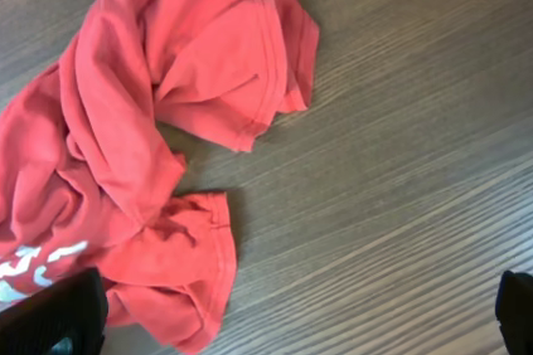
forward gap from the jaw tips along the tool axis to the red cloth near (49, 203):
18.6 cm.
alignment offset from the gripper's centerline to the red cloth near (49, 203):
Left 19.8 cm; down 10.0 cm.
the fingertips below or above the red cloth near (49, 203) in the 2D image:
Below.
